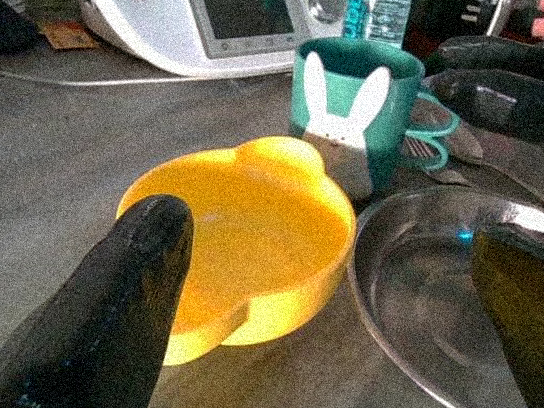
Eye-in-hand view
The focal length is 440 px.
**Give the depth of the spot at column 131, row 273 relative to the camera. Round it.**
0.07 m

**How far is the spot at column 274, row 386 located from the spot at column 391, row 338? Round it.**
0.06 m

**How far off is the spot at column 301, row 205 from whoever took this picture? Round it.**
0.24 m

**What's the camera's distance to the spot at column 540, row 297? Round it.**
0.07 m

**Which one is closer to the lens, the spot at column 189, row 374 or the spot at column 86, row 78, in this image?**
the spot at column 189, row 374

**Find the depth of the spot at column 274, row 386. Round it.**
0.19 m

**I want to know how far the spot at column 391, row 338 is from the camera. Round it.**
0.20 m

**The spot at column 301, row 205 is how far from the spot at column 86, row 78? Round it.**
0.30 m

